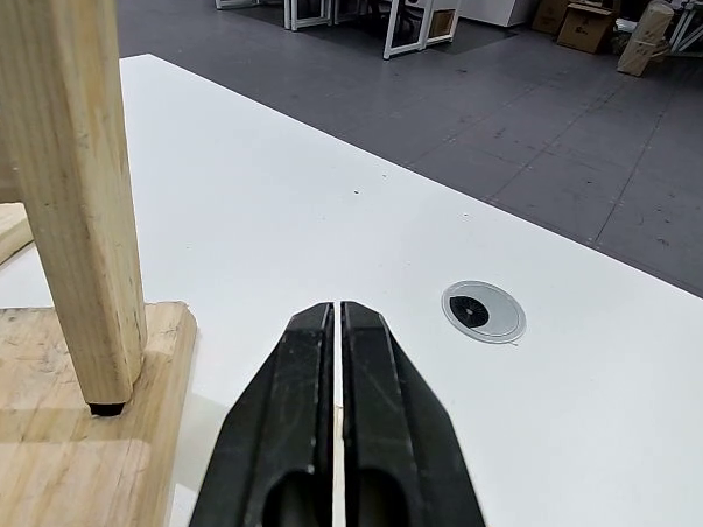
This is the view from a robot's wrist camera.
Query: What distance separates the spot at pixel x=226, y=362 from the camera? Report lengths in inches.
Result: 8.4 in
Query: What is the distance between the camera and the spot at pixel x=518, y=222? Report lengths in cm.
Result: 35.8 cm
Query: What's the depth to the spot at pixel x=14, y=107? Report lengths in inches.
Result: 3.6 in
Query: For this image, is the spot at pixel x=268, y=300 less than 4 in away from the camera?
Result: No
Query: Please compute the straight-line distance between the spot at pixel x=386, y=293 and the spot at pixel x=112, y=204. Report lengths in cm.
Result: 19.1 cm
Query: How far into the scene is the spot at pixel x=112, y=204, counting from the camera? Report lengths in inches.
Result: 4.9 in
